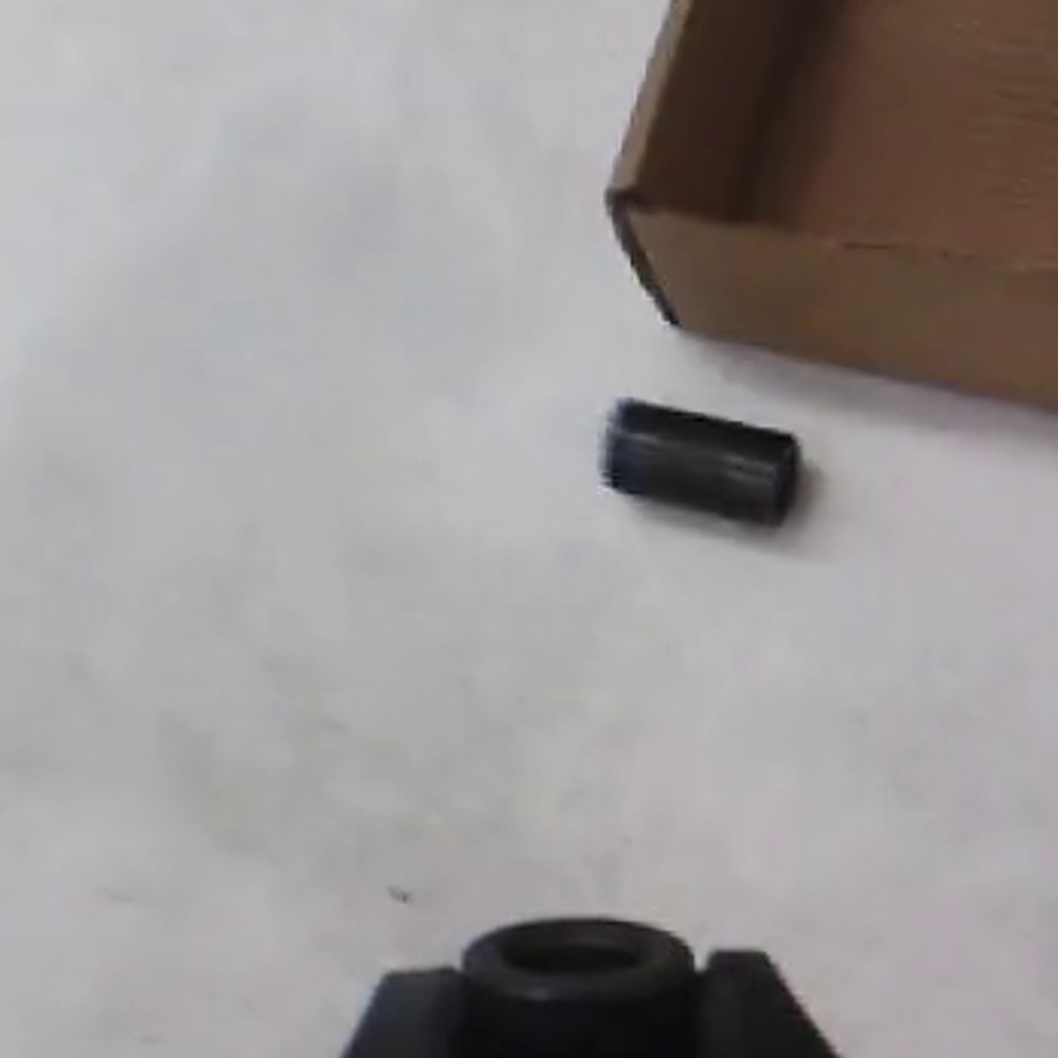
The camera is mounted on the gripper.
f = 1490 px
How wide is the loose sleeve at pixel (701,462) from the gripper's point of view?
0.018m

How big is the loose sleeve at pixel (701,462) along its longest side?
0.038m

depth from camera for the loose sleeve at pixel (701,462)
0.279m

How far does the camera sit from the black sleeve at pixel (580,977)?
0.103m

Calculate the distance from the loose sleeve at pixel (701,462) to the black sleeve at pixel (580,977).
0.186m

